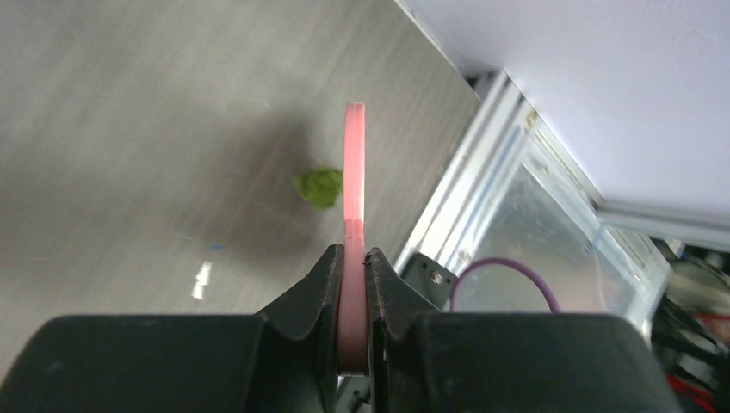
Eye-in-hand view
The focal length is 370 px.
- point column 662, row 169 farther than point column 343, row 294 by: 29.1 centimeters
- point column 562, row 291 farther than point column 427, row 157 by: 15.8 centimeters
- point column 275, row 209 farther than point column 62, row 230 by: 6.8 centimeters
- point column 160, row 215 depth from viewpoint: 25.6 centimeters
